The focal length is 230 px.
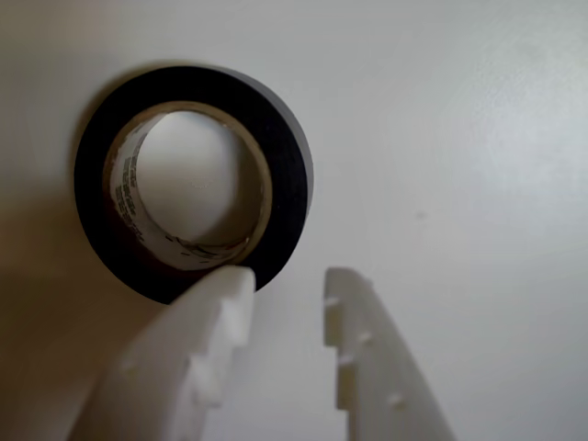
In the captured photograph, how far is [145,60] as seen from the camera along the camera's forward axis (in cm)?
11.9

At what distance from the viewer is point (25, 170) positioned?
0.428ft

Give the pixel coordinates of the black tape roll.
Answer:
[280,155]

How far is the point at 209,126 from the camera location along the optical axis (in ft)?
0.407

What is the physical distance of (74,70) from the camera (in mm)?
121

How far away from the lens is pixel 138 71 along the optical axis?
0.393 ft

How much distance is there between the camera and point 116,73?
12.0 centimetres
